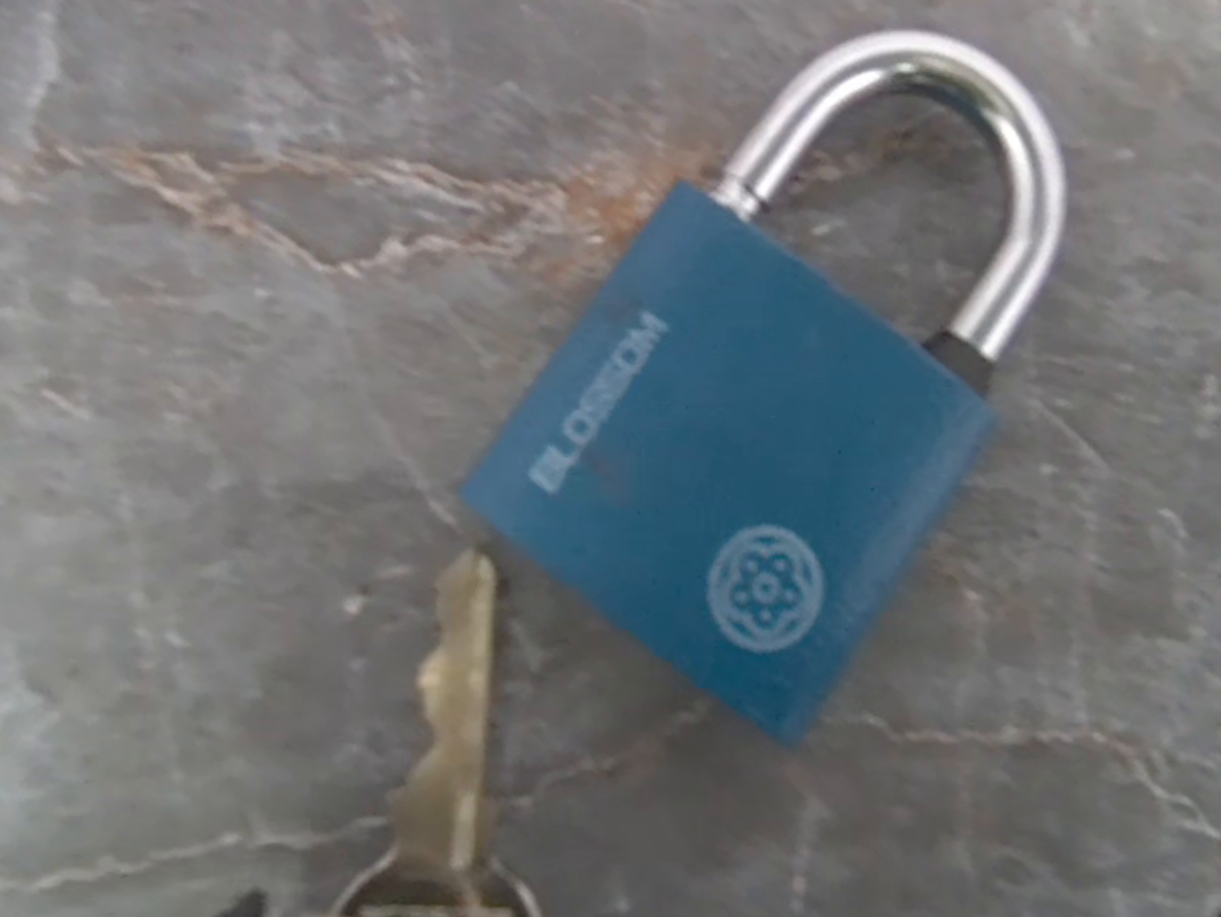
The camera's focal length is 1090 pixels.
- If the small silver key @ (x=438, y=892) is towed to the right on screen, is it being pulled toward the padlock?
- yes
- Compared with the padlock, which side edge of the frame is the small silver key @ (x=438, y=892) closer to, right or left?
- left
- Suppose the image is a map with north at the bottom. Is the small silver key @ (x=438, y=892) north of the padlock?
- yes
